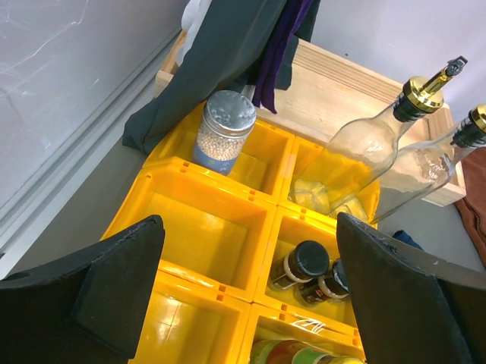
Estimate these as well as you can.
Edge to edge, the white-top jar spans 5.2 cm.
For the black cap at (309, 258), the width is 4.4 cm.
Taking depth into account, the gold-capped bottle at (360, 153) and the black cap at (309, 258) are 12.2 cm apart.
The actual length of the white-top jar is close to 9.8 cm.
